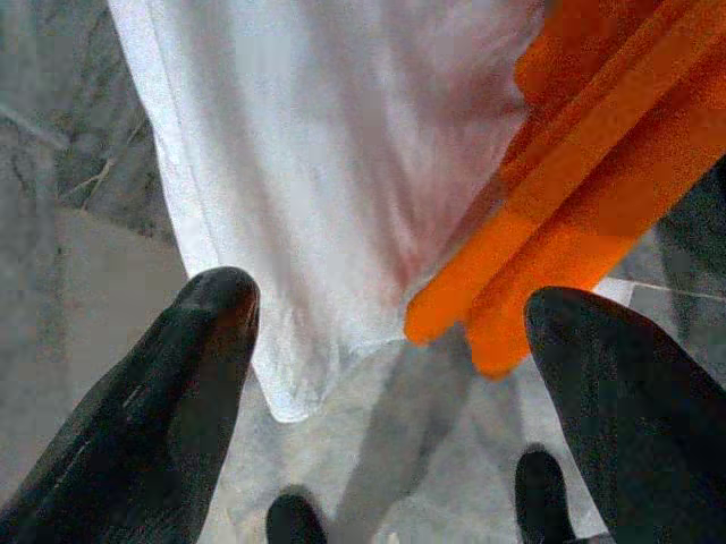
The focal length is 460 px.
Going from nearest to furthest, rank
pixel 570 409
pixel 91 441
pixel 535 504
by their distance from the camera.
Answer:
pixel 91 441 < pixel 570 409 < pixel 535 504

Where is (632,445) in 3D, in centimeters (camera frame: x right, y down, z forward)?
(3.8, 2.5, 6.6)

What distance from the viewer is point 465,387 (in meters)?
0.661

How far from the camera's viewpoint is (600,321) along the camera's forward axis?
7.7cm

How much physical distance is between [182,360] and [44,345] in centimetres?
75.7

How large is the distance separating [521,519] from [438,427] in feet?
0.516

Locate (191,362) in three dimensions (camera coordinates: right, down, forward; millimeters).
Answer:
(-25, 13, 66)

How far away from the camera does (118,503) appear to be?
5.4 centimetres

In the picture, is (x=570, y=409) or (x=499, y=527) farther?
(x=499, y=527)

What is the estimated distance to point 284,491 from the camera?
0.628m

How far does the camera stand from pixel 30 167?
754mm

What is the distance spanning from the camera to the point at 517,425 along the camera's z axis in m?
0.649

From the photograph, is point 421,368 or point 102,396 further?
point 421,368

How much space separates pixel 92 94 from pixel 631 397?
968mm

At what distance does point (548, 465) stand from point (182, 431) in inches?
26.56

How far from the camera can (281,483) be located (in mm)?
630

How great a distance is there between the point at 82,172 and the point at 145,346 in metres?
0.838

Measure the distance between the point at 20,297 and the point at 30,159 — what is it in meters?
0.241

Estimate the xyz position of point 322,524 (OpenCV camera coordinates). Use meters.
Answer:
(-0.060, 0.341, 0.619)

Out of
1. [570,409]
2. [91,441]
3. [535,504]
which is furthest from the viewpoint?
[535,504]

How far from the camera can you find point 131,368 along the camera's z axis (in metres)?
0.064

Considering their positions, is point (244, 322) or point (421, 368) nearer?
point (244, 322)

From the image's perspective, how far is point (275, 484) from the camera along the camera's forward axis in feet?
2.066
